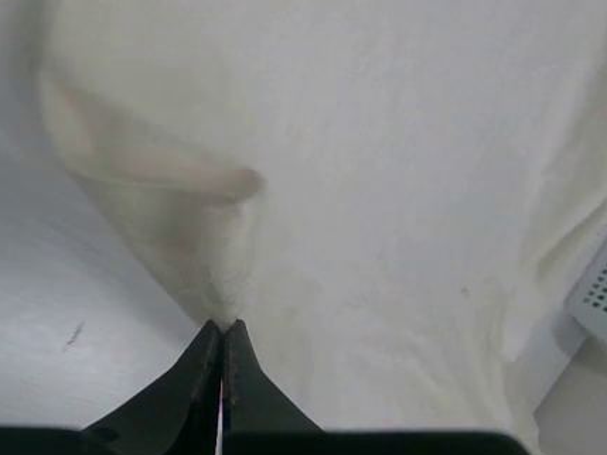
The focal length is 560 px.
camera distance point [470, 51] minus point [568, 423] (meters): -0.519
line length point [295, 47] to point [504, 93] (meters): 0.190
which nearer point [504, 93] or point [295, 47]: point [295, 47]
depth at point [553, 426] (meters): 0.870
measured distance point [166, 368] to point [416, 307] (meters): 0.194
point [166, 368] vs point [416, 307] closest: point [166, 368]
